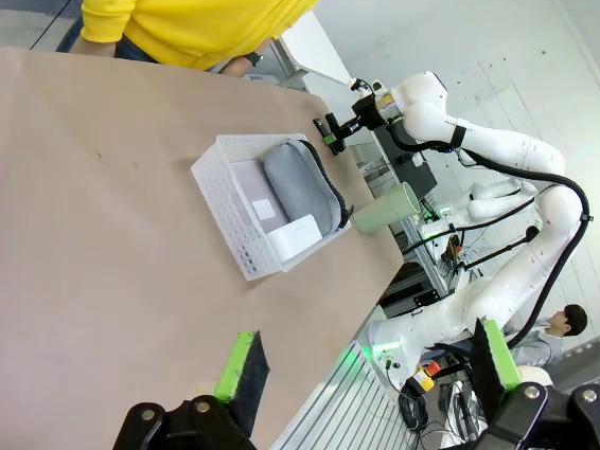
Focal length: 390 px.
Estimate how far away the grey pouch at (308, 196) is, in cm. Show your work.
Real span ≈ 18.6 cm
Edges: (279, 145), (330, 233)
Apparent span = √((330 − 279)² + (233 − 145)²) = 102 px
Depth = focal length × real span ÷ apparent span = 390 × 18.6 ÷ 102 = 71.1 cm
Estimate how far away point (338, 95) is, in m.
1.680
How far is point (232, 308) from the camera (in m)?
0.506
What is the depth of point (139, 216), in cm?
43.3
